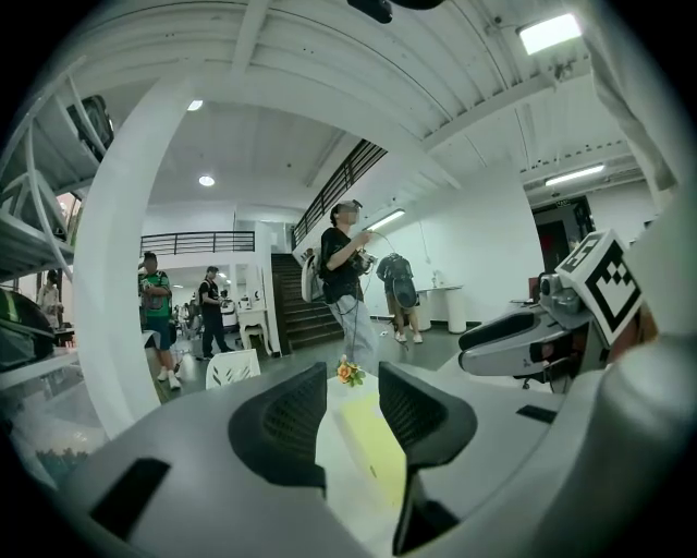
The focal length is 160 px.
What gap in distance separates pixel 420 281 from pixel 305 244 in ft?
11.657

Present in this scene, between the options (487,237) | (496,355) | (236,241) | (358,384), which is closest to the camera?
(496,355)

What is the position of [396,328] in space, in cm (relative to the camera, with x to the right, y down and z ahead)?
(72.2, 74.3, 247.9)

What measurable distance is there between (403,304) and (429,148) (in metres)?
2.048

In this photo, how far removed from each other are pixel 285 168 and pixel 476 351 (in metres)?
7.165

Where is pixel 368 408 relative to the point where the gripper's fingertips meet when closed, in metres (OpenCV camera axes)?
(0.046, 0.332, 0.317)

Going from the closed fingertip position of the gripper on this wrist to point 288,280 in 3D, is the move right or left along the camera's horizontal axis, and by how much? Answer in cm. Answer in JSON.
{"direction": "left", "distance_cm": 176.5}

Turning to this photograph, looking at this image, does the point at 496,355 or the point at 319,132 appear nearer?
the point at 496,355

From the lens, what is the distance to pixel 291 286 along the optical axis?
421.2cm

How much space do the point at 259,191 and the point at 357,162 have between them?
4.881 metres

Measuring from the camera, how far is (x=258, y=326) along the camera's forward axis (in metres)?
2.525

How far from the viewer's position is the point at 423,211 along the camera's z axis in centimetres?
300.1

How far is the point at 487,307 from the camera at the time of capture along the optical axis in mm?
2185

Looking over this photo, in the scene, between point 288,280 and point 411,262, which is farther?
point 288,280

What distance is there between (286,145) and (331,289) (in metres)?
5.733

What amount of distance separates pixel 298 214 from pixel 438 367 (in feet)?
24.798

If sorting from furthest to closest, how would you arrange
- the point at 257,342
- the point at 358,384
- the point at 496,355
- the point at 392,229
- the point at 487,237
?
the point at 392,229 → the point at 257,342 → the point at 487,237 → the point at 358,384 → the point at 496,355

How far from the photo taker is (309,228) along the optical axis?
500.3 centimetres

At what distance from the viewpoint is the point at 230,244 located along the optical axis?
5.271 m

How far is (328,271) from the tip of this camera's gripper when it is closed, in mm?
1065

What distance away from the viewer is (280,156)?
4.611 m

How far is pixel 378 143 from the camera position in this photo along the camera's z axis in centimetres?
140.0

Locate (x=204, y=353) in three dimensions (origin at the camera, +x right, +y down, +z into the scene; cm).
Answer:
(-257.5, 127.2, 218.6)

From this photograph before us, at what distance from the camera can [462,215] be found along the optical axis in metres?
2.399

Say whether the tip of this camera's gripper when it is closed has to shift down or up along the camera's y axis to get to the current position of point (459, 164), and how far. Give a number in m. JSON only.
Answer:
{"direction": "up", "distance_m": 1.830}

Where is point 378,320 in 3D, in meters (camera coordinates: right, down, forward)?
(0.685, 0.988, 4.000)

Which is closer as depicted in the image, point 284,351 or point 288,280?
point 284,351
